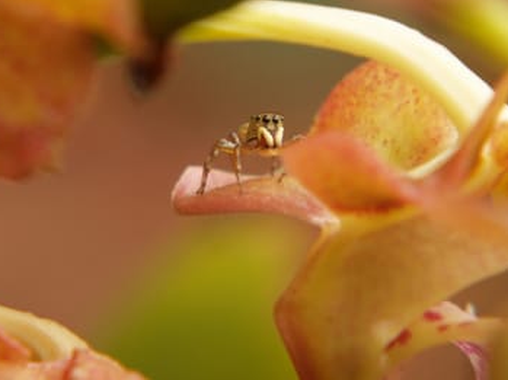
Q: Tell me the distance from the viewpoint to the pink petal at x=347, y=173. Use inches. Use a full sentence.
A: From the lens, the pink petal at x=347, y=173 is about 4.8 in away.
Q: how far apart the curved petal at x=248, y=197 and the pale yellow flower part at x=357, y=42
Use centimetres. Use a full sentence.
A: The actual distance between the curved petal at x=248, y=197 and the pale yellow flower part at x=357, y=42 is close to 1.4 cm.
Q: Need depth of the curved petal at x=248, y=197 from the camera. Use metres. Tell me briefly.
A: The curved petal at x=248, y=197 sits 0.143 m from the camera.
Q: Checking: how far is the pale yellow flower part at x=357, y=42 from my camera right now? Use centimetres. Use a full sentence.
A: The pale yellow flower part at x=357, y=42 has a depth from the camera of 13.5 cm.
